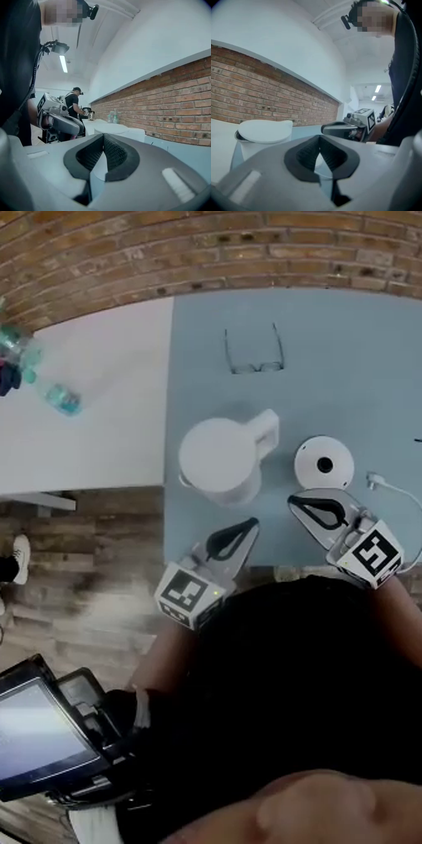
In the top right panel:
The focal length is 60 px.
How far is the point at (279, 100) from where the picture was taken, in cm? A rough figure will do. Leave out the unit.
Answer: 66
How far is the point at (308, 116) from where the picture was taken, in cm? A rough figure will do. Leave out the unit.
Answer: 101
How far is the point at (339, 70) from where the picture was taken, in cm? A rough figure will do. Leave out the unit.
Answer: 163
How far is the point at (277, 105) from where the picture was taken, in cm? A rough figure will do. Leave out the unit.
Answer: 64
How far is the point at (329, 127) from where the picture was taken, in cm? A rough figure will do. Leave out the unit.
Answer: 16
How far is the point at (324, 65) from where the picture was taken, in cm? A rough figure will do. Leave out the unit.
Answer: 107
